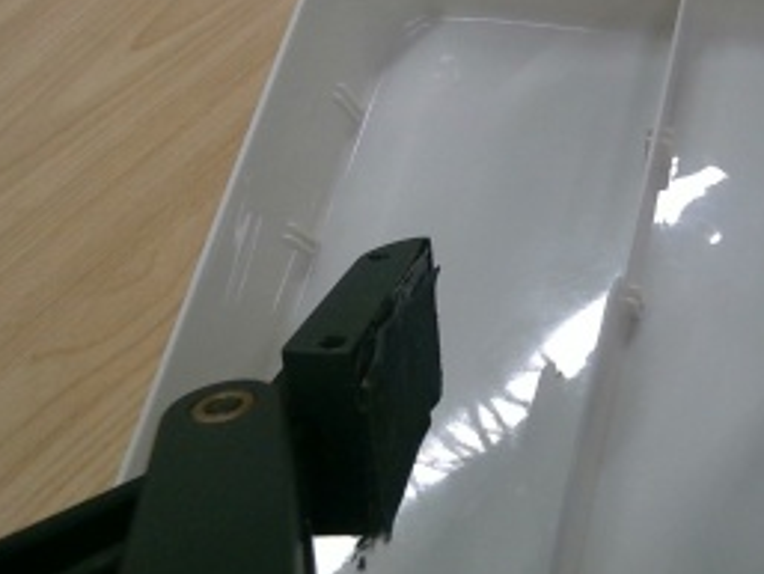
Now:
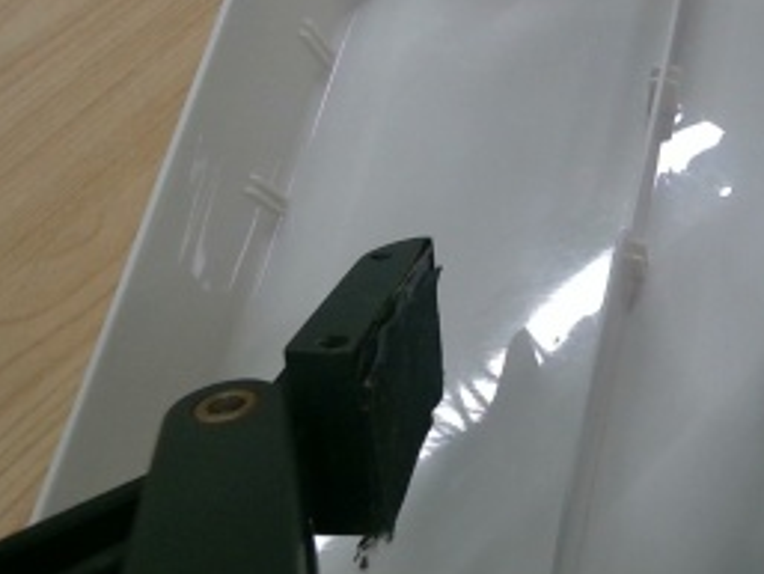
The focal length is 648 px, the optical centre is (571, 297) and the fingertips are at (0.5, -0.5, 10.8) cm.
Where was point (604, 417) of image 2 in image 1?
[602, 442]
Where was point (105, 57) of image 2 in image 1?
[160, 112]
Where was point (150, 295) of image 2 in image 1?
[201, 330]
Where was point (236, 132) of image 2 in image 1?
[277, 184]
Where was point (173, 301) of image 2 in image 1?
[221, 335]
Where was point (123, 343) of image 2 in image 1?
[178, 373]
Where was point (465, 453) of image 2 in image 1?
[471, 468]
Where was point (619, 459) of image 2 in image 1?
[616, 479]
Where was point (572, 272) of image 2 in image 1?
[574, 311]
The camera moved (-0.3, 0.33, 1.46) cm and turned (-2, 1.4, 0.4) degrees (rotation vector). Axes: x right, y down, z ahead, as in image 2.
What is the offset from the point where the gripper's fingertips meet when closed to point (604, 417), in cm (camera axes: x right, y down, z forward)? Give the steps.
In image 1: (602, 442)
Lens distortion: small
Without the rotation = (602, 442) rotated by (2, -1.4, -0.4) degrees = (587, 418)
Shift in x = 587 - 604 = -17 px
Pixels from centre = 587 - 571 = 16 px
Depth = (focal length * move right - pixels from centre * move ahead) / shift = (648 * (-0.3) - 16 * 1.46) / (-17) = (-194.4 - 23.36) / (-17) = -217.76 / (-17) = 12.8 cm
Right of the camera = (x - centre x) * depth / focal length = (604 - 571) * 12.8 / 648 = 0.7 cm
Down from the camera = (y - centre y) * depth / focal length = (417 - 297) * 12.8 / 648 = 2.4 cm
Offset = (right, down, depth) - fingertips = (0.7, 2.4, 12.8) - (0.5, -0.5, 10.8) = (0.2, 2.9, 2.0) cm
Between the fingers? no
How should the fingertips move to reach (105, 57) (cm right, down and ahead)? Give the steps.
In image 1: (160, 112)
Lens distortion: small
Without the rotation = (160, 112) rotated by (2, -1.4, -0.4) degrees = (131, 87)
Shift in y = 87 - 57 = 30 px
Pixels from centre = 87 - 297 = -210 px
Depth = (focal length * move down - pixels from centre * move ahead) / shift = (648 * 0.33 - (-210) * 1.46) / 30 = (213.84 - (-306.6)) / 30 = 520.44 / 30 = 17.3 cm
Right of the camera: about -12.6 cm
Down from the camera: about -6.5 cm
Offset = (right, down, depth) - fingertips = (-12.6, -6.5, 17.3) - (0.5, -0.5, 10.8) = (-13.1, -6.0, 6.5) cm
Between the fingers? no
